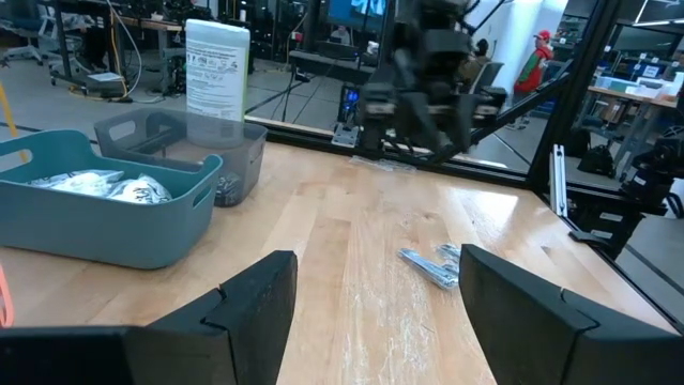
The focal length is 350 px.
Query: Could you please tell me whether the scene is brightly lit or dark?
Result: The scene is brightly lit, with light reflecting off the wooden surface.
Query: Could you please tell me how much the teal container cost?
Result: I can't tell what the teal container cost from this photo.
Query: From the camera, how far is the spot near [434, 266]?
Result: Roughly 39.1 cm.
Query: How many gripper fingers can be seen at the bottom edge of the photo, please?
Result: Two gripper fingers.
Query: How far do you reckon the spot near [434, 266] is from point [29, 168]?
Result: ~44.9 cm
